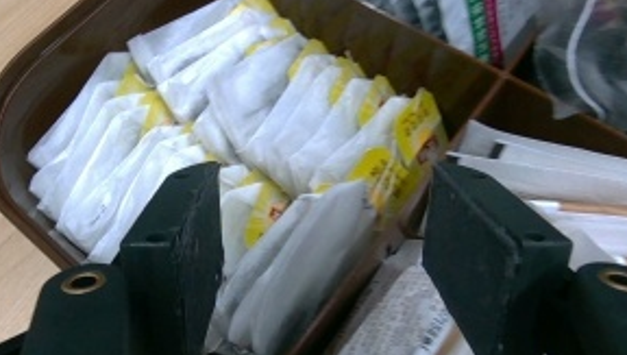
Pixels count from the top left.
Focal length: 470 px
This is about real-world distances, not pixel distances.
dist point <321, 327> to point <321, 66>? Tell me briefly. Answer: The 3D distance between point <321, 327> and point <321, 66> comes to 9.9 centimetres.
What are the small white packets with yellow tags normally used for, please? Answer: They look like tea bags, which are normally used for brewing tea in hot water.
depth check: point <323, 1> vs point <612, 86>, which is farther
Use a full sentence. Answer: Of point <323, 1> and point <612, 86>, the camera is farther from point <323, 1>.
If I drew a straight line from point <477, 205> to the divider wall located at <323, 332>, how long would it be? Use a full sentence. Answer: A straight line from point <477, 205> to the divider wall located at <323, 332> would be 6.2 centimetres long.
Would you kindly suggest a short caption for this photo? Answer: Gripper above a brown compartment tray of packets
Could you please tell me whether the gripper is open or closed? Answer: It is open.
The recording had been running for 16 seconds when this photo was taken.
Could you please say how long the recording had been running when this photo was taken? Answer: It had been running for 16 seconds.
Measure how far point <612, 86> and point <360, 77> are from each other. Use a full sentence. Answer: The direct distance between point <612, 86> and point <360, 77> works out to 8.3 centimetres.
